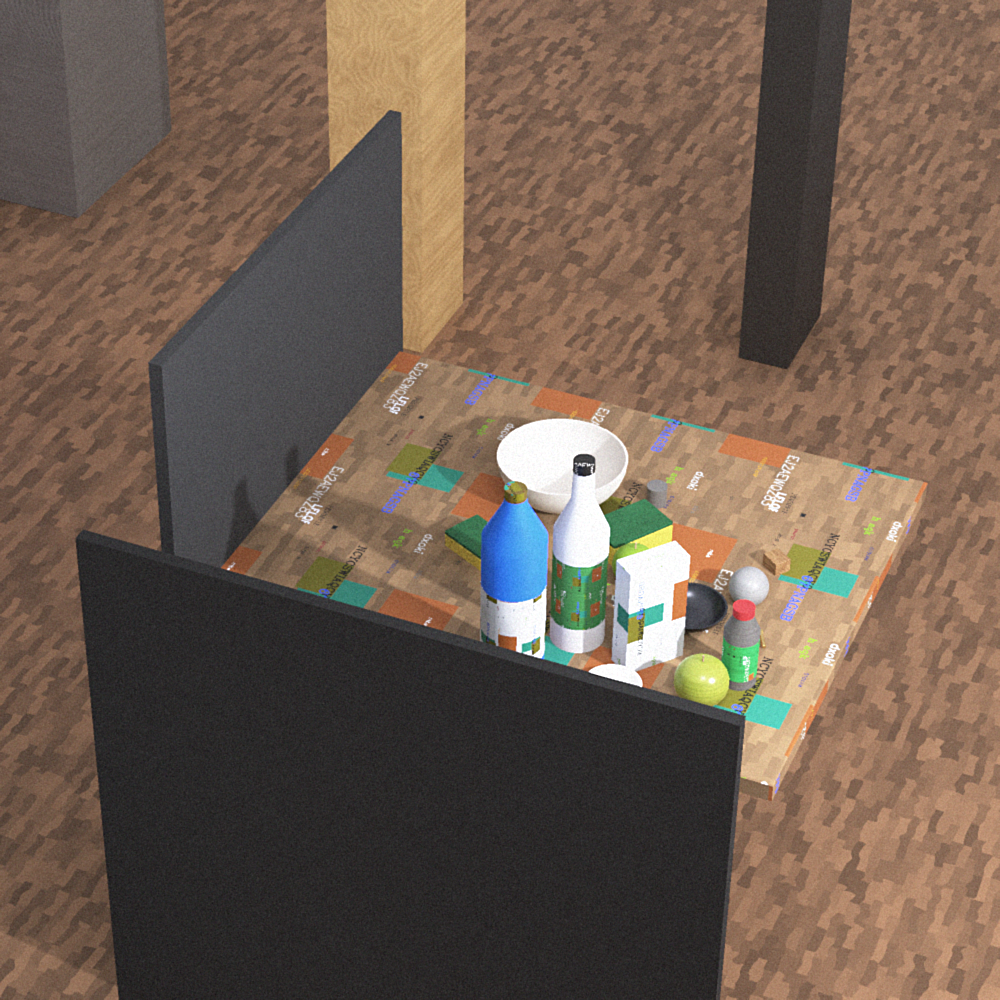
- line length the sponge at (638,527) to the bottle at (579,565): 1ft
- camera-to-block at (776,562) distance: 13ft
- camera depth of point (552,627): 13ft
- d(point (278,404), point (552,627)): 2ft
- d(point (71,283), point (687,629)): 9ft
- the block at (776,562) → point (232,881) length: 3ft
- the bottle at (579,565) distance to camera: 12ft
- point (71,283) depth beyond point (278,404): 7ft
